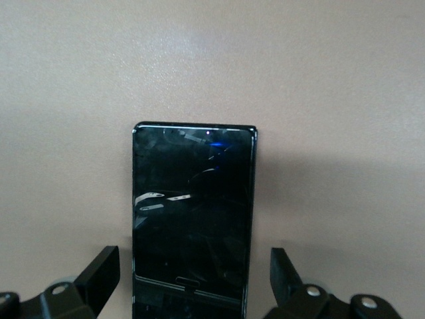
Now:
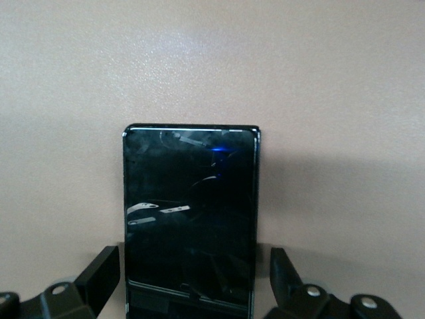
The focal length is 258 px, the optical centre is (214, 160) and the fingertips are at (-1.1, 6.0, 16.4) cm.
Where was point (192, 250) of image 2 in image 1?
[191, 236]
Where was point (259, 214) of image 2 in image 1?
[255, 206]
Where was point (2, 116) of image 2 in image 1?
[21, 112]
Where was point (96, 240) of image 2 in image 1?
[105, 227]
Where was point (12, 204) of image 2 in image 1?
[28, 193]
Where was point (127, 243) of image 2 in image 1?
[134, 229]
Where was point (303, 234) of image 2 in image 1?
[295, 225]
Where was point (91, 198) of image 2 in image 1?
[101, 188]
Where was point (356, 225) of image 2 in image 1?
[342, 217]
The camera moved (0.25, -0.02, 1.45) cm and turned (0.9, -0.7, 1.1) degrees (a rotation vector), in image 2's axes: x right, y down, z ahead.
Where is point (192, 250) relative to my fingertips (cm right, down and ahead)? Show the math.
Same point in image 1: (191, 236)
Lens distortion: small
Corrected for the turn = (191, 236) rotated by (-0.9, 0.7, -1.1) degrees = (196, 241)
Disparity in y = 241 - 250 = -9 px, too small to triangulate
Depth by eye ≈ 14.1 cm
Right of the camera = (x - centre x) * depth / focal length = (192 - 214) * 14.1 / 258 = -1.2 cm
Down from the camera = (y - centre y) * depth / focal length = (250 - 160) * 14.1 / 258 = 4.9 cm
Offset = (right, down, depth) - fingertips = (-1.2, 4.9, 14.1) - (-1.1, 6.0, 16.4) = (-0.1, -1.1, -2.3) cm
Between the fingers? maybe
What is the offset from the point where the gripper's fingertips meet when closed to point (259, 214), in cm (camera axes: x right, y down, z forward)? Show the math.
Same point in image 1: (255, 206)
Lens distortion: small
Corrected for the turn = (255, 206) rotated by (-0.9, 0.7, -1.1) degrees = (259, 209)
Disparity in y = 209 - 214 = -5 px, too small to triangulate
Depth by eye ≈ 14.6 cm
Right of the camera = (x - centre x) * depth / focal length = (259 - 214) * 14.6 / 258 = 2.5 cm
Down from the camera = (y - centre y) * depth / focal length = (214 - 160) * 14.6 / 258 = 3.1 cm
Offset = (right, down, depth) - fingertips = (2.5, 3.1, 14.6) - (-1.1, 6.0, 16.4) = (3.6, -2.9, -1.8) cm
Between the fingers? no
